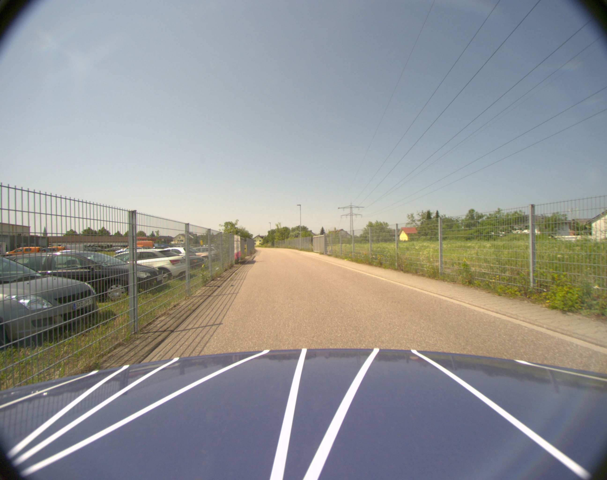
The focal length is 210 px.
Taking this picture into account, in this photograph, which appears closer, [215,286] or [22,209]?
[22,209]

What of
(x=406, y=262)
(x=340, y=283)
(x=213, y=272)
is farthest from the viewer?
(x=406, y=262)

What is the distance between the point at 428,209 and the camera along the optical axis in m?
78.9

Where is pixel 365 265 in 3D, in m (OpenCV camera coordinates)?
(3.47, 1.32, 12.22)

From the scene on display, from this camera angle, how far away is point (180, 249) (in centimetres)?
563

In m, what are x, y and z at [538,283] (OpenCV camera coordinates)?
(5.22, 0.92, 4.76)

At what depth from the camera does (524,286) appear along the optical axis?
4.97 meters

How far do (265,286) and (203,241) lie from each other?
9.03 feet

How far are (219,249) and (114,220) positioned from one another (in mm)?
7301

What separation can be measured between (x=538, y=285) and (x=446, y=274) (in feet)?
12.0

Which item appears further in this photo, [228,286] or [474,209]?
[474,209]

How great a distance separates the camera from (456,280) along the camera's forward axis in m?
6.75

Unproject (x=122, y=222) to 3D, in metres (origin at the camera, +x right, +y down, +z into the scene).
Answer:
(-2.91, -0.32, 3.41)

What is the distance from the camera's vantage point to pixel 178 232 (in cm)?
549

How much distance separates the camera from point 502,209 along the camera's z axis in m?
41.0

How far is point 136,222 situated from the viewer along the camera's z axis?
3.74 metres

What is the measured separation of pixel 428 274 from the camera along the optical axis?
7.54 meters

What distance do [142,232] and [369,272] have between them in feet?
28.3

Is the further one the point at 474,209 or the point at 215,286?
the point at 474,209

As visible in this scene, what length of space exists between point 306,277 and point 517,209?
168 ft

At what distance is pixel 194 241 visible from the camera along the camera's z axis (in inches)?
264

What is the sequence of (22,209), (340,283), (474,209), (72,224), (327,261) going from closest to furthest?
(22,209) < (72,224) < (340,283) < (327,261) < (474,209)

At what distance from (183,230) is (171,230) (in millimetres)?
723
